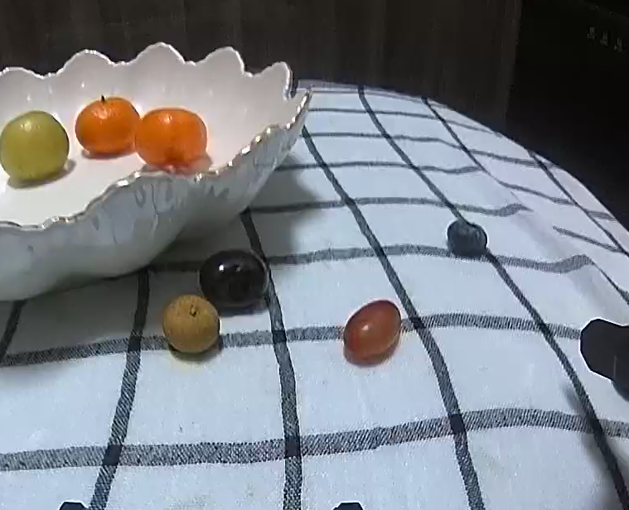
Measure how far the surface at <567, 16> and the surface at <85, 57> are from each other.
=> 63.5 centimetres
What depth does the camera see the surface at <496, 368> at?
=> 19.4 centimetres
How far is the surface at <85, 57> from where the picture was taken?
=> 36.5 centimetres
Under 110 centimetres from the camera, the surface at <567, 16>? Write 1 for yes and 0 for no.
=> 1
